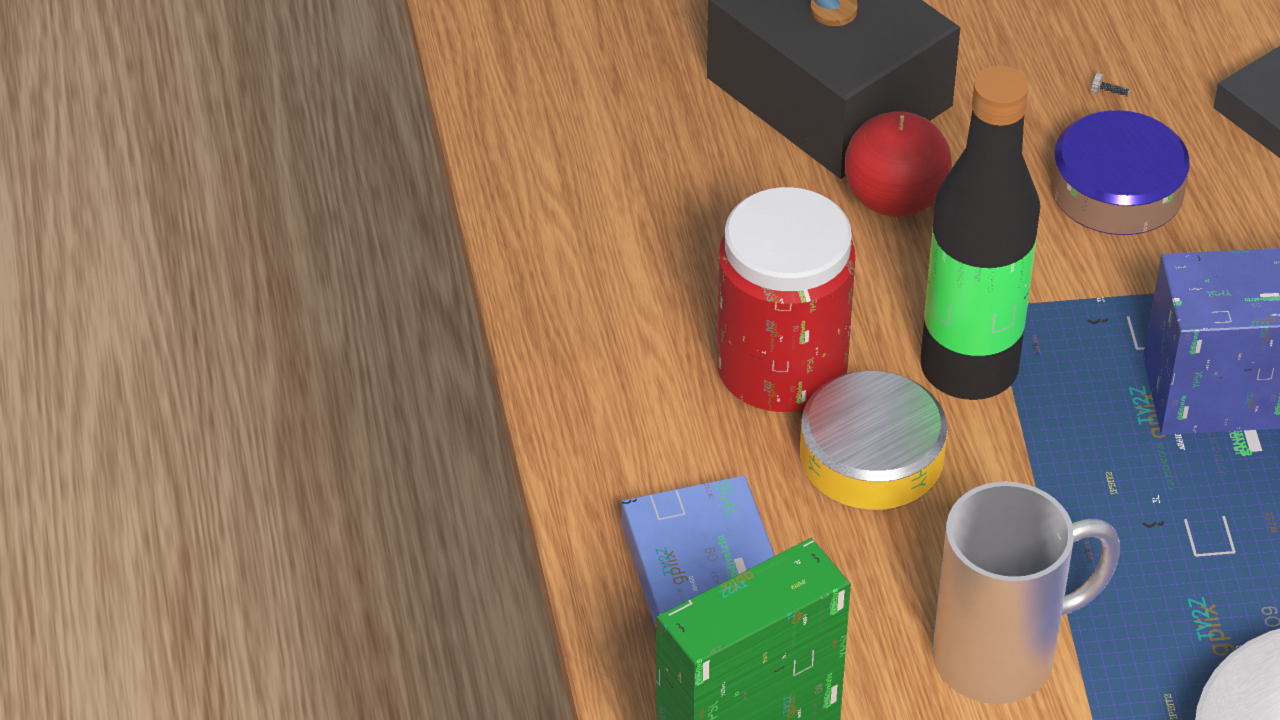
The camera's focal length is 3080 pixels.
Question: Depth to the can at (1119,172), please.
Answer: That's 6.3 ft.

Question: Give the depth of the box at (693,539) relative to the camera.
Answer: 5.7 ft.

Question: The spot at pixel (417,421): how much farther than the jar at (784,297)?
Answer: Close to 3.9 ft.

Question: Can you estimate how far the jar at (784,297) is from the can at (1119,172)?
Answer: About 0.9 ft apart.

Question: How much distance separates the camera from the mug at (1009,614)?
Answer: Estimated at 5.4 ft.

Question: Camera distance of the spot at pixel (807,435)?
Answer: Close to 5.9 ft.

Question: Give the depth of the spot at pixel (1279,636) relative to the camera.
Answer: Estimated at 5.5 ft.

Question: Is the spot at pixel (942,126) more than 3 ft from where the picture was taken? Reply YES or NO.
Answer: YES.

